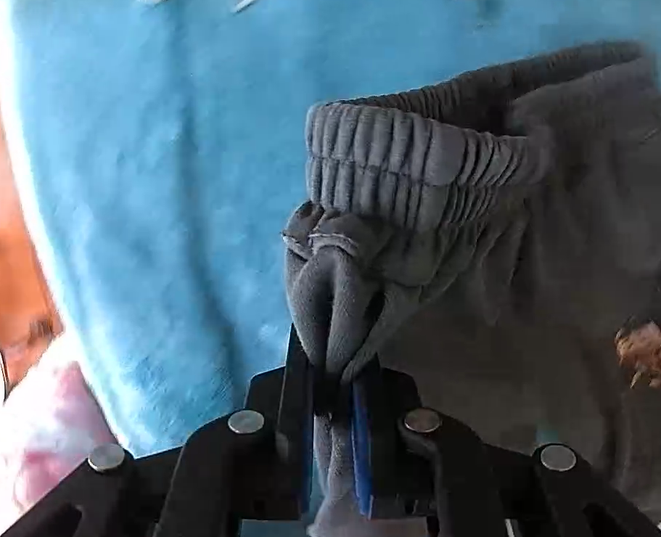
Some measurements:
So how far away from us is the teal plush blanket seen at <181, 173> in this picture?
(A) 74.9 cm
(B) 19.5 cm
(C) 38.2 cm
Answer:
(B) 19.5 cm
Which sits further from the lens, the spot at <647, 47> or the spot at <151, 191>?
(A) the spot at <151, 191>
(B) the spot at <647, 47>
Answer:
(B) the spot at <647, 47>
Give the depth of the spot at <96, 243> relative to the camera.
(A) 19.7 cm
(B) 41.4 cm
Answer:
(A) 19.7 cm
